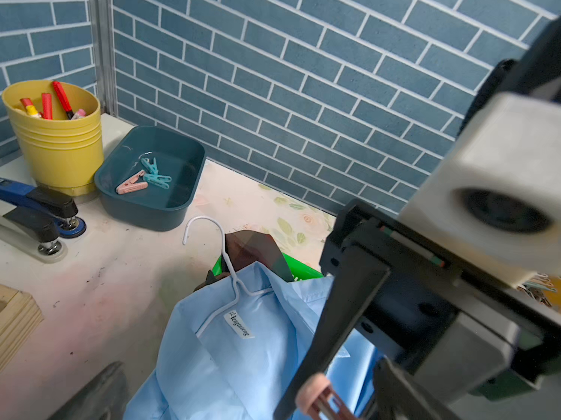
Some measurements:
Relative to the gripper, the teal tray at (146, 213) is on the left.
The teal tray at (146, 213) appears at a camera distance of 0.424 metres.
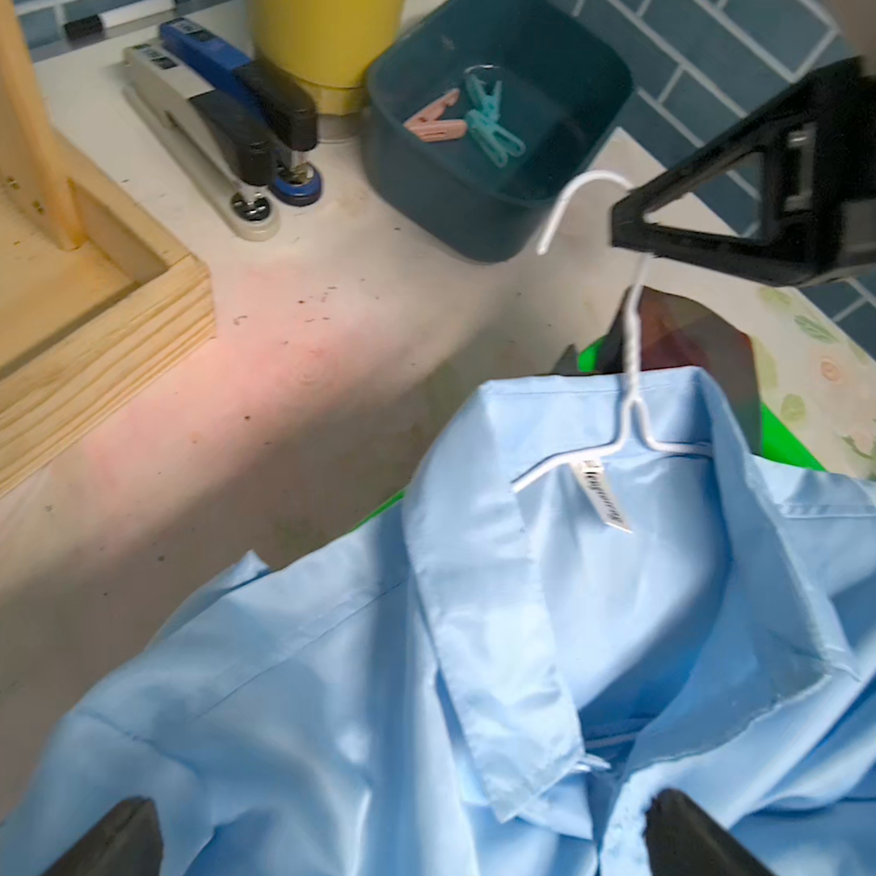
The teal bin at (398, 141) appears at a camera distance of 0.372 metres.
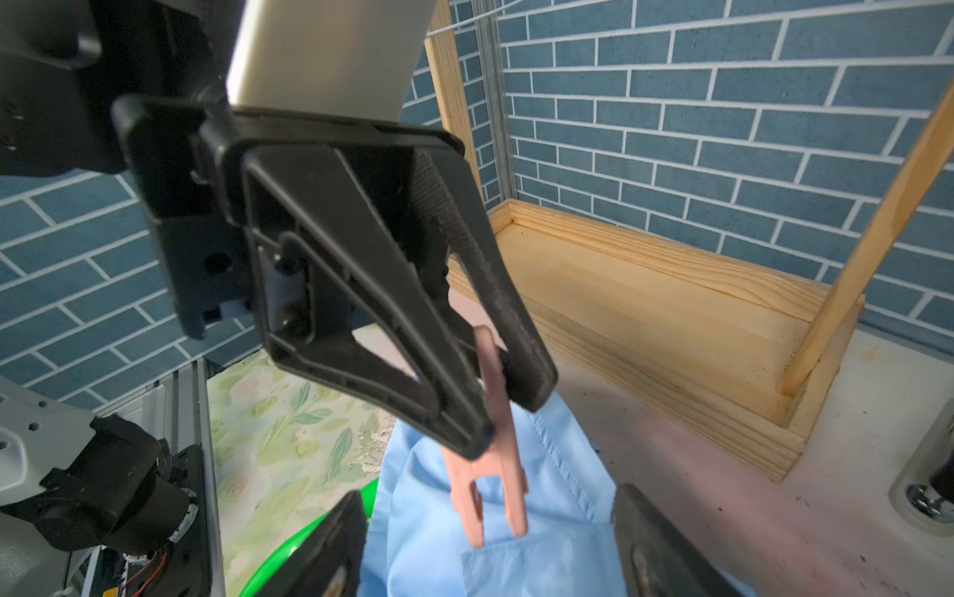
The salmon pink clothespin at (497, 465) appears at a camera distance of 0.093 metres.
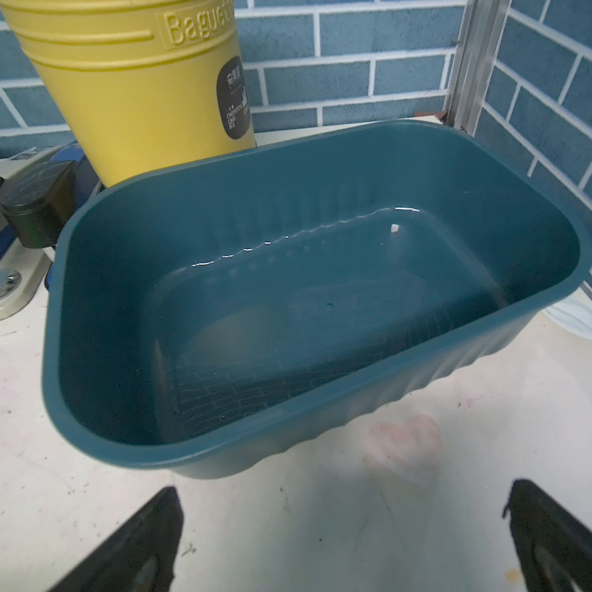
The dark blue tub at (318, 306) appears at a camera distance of 0.220 metres.
